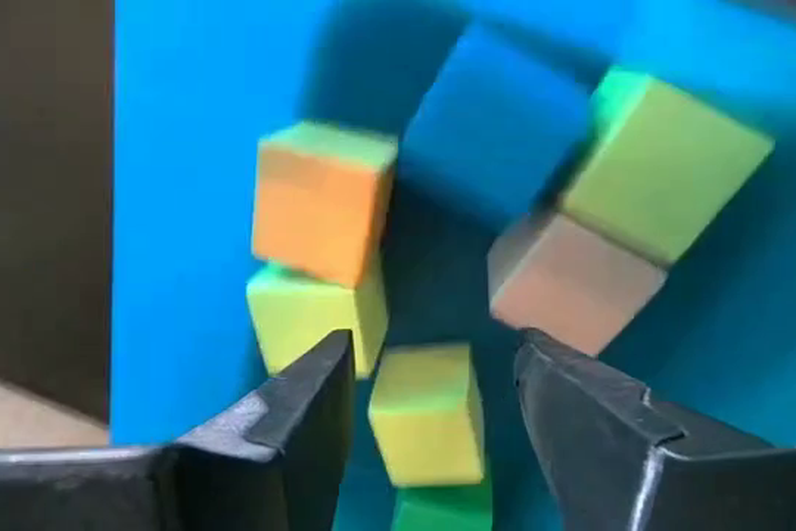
### Suppose you drive the end effector forward by 1 in. Would you still come up short of the orange block near (325, 199)?
No

### what sideways move puts the gripper in line with the orange block near (325, 199)? Roughly is fine.
For the orange block near (325, 199): 1 in left.

### Looking at this wrist-camera photo, should the end effector go up or down to be pointed right at the orange block near (325, 199)?
Looks like up.

